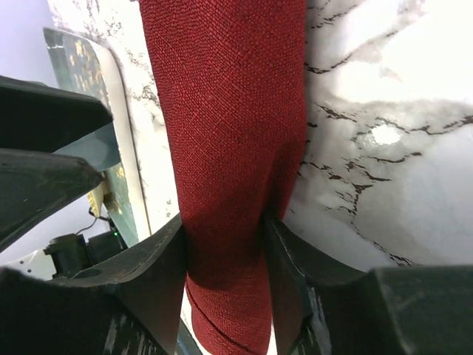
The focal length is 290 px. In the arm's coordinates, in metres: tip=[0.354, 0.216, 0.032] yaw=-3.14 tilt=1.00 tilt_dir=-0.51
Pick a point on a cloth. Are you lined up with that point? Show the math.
Cloth: at (227, 57)
Where the gripper would land, going straight down: (257, 204)
Error right in the picture ≈ 0.027 m (as if seen from straight overhead; perspective puts the point's pixel left of the landing spot)
Error up in the picture ≈ 0.078 m
Picture right, in the arm's axes = (cos(yaw), sin(yaw)) = (cos(-3.14), sin(-3.14)) = (-1.000, -0.002)
Picture up, in the arm's axes = (-sin(yaw), cos(yaw)) = (0.002, -1.000)
Move = error right × picture right + error up × picture up = 0.027 × (-1.000, -0.002) + 0.078 × (0.002, -1.000) = (-0.027, -0.078) m
New position = tip + move = (0.354, 0.216) + (-0.027, -0.078) = (0.327, 0.138) m
Distance to move = √((-0.027)² + (-0.078)²) = 0.083 m
Lined up (within 0.02 m)? 0.083 ≥ 0.02, so no
